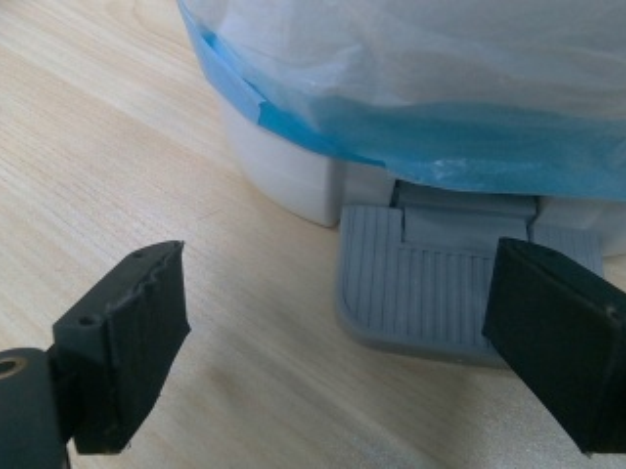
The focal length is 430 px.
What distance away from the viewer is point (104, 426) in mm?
62

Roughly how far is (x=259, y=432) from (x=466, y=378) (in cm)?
5.4

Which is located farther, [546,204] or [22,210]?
[22,210]

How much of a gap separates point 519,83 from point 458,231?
0.05 metres

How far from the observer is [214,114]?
0.16 metres

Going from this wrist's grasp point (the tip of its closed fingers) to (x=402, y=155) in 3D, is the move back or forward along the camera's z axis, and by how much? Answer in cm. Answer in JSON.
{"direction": "back", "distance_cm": 1.8}

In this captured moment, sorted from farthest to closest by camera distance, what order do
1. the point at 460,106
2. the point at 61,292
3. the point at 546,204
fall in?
the point at 61,292
the point at 546,204
the point at 460,106

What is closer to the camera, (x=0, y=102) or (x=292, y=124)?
(x=292, y=124)

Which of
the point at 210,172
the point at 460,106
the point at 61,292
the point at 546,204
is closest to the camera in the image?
the point at 460,106

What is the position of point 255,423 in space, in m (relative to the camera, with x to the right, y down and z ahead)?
(-0.014, 0.046, 0.102)

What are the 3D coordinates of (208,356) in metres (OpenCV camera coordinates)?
(-0.028, 0.032, 0.111)

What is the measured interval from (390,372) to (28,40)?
21.2 cm

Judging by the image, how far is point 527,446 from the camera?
0.332 ft

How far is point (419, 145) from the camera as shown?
0.09 meters

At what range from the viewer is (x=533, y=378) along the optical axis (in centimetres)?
7.8

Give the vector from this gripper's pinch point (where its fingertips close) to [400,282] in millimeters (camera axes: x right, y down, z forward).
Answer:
(18, 6, 0)

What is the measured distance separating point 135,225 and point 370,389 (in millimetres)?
86

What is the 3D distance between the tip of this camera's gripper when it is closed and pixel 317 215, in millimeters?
20

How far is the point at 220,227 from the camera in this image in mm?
134

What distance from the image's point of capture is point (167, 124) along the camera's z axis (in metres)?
0.16

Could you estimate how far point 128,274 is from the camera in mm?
72

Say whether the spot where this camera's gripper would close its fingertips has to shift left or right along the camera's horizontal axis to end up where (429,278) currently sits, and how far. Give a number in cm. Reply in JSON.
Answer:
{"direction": "right", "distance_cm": 2.6}

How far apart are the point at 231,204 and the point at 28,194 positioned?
7.0 cm

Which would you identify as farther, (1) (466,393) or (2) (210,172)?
(2) (210,172)

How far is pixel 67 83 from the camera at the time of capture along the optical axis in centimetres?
17.3

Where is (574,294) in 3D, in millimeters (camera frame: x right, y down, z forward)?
(42, 10, 69)
